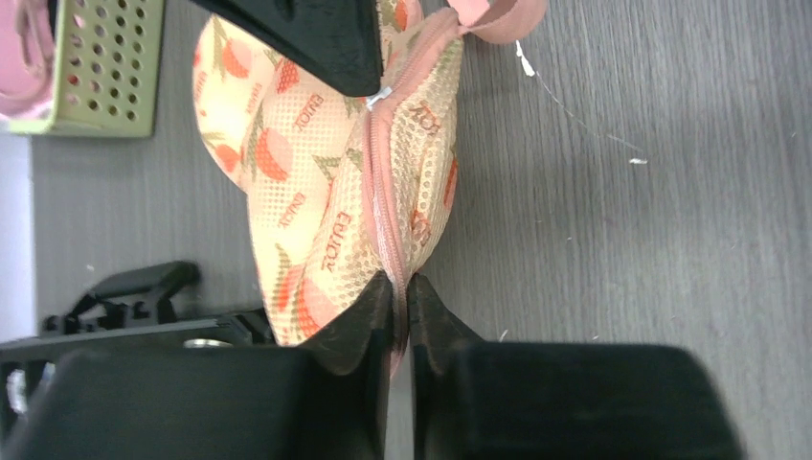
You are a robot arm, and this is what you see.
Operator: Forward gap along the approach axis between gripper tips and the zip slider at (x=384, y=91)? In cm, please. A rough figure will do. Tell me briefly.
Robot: About 5 centimeters along the axis.
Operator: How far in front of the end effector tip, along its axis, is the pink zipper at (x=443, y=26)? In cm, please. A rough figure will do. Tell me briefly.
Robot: Something like 8 centimeters.
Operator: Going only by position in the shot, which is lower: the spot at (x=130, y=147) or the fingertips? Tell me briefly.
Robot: The fingertips are lower in the shot.
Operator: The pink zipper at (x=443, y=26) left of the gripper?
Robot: no
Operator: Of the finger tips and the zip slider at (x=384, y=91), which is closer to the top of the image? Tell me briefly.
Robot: The zip slider at (x=384, y=91) is nearer the top of the image than the finger tips.
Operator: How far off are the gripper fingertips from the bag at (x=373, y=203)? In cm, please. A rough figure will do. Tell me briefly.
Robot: It measures 3 centimeters.
